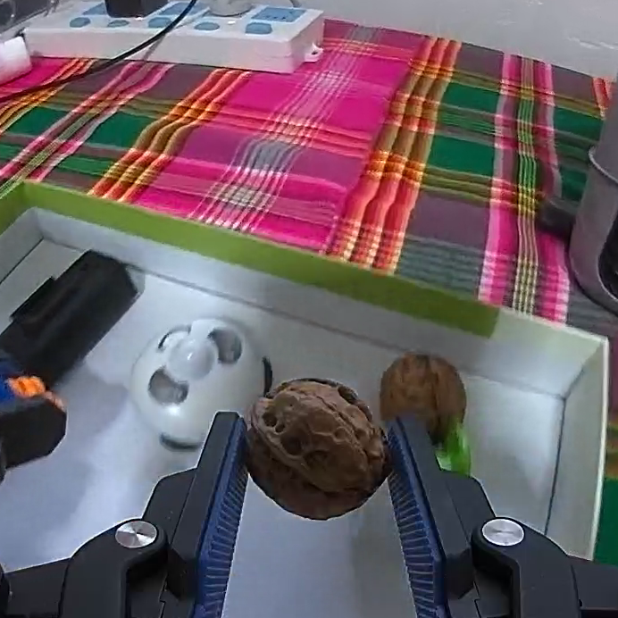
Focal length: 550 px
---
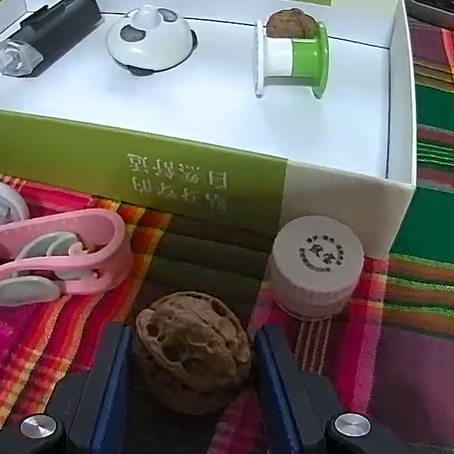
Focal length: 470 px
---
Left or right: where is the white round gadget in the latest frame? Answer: Left.
